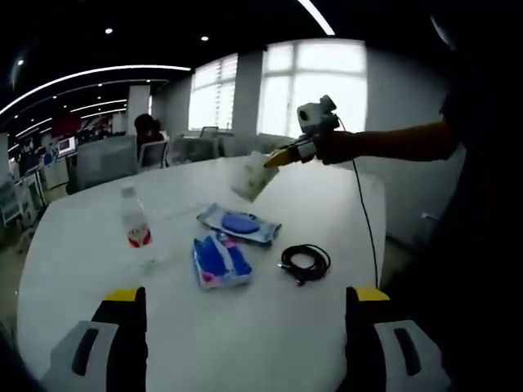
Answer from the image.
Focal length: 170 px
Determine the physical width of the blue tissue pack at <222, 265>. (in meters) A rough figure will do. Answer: 0.10 meters
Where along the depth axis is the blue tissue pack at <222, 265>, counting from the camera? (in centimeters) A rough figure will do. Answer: 32 centimeters
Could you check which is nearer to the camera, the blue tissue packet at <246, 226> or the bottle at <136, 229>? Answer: the bottle
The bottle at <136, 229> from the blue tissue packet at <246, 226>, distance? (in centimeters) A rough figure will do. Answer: 27 centimeters
